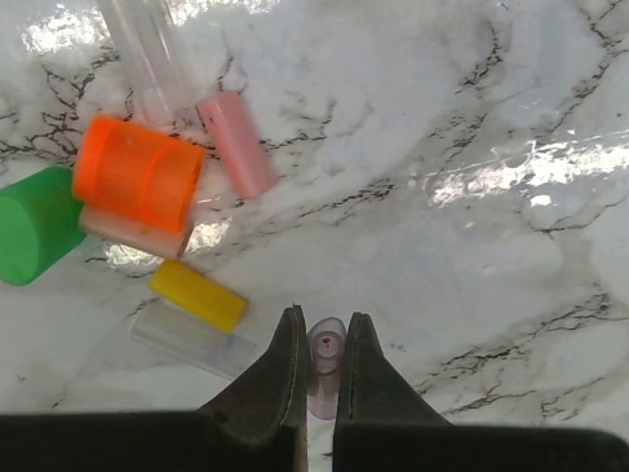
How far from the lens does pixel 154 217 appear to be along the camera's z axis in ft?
0.500

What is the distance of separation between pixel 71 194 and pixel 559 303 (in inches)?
6.54

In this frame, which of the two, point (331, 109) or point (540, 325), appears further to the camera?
point (540, 325)

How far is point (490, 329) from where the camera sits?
18.1cm

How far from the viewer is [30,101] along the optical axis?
154mm

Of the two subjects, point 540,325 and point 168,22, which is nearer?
point 168,22

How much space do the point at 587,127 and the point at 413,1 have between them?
0.068 m

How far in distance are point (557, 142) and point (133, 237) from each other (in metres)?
0.136

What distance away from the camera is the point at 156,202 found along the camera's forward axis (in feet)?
0.490

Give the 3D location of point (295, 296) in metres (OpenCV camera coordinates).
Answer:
(-0.006, 0.021, 0.175)

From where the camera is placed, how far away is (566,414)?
0.195 m

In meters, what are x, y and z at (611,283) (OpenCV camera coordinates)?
(0.109, 0.017, 0.176)

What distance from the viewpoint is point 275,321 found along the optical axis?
0.585ft

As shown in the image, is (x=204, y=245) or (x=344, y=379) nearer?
(x=344, y=379)

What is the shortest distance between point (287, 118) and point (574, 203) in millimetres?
100

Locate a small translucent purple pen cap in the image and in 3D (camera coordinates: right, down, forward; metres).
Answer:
(324, 342), at (0.003, 0.026, 0.123)

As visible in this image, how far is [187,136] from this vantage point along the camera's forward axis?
0.514 ft

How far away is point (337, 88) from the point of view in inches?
6.04
